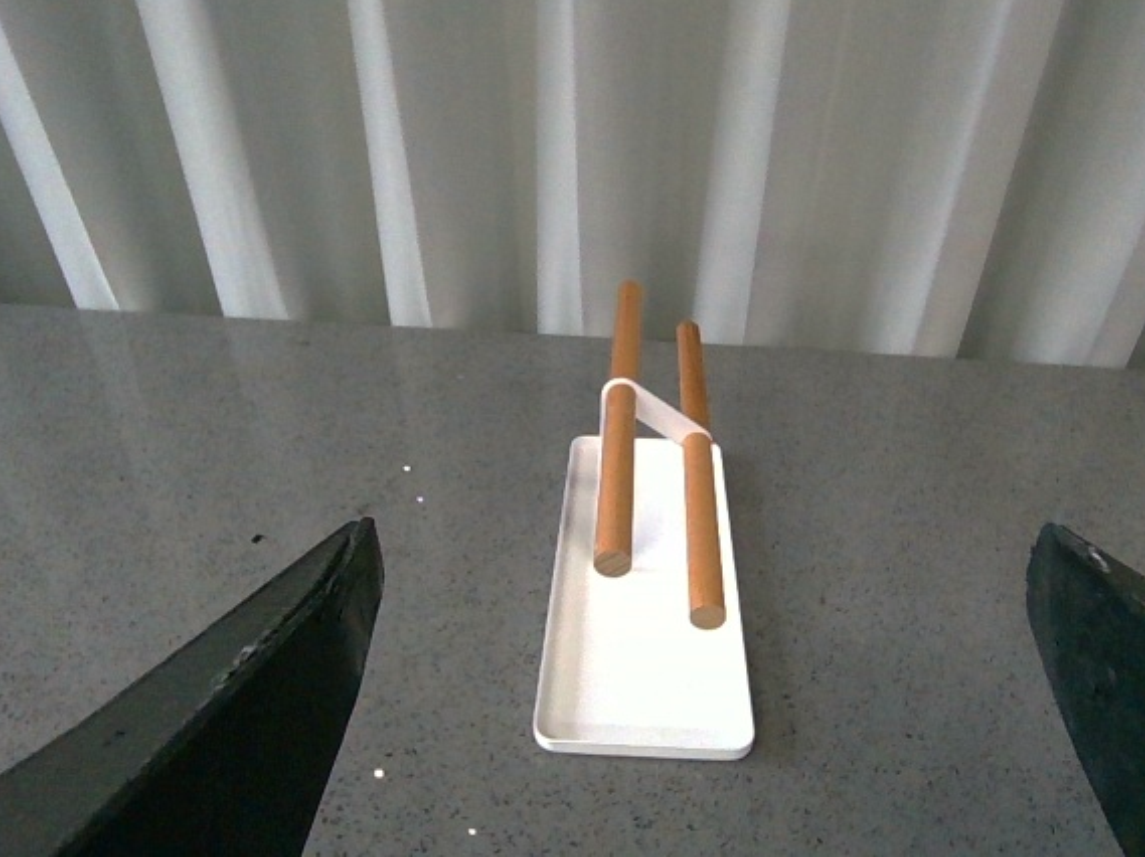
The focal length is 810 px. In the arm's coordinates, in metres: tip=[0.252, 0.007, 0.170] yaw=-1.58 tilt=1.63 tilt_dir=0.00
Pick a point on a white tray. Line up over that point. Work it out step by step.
White tray: at (636, 684)
Where the gripper would land: below the image
Offset right in the image ≈ 0.003 m
Offset up in the image ≈ 0.212 m
Image right, in the arm's axes = (cos(yaw), sin(yaw)) = (cos(-1.58), sin(-1.58)) = (-0.009, -1.000)
Image up, in the arm's axes = (-sin(yaw), cos(yaw)) = (1.000, -0.009)
Move = offset right * image right + offset up * image up = 0.003 * (-0.009, -1.000) + 0.212 * (1.000, -0.009) = (0.212, -0.005) m
Target = tip + move = (0.252, 0.007) + (0.212, -0.005) = (0.464, 0.002) m
Distance to move = sqrt(0.212^2 + (-0.005)^2) = 0.212 m
Lined up to begin with (within 0.02 m)? 0.212 >= 0.02, so no
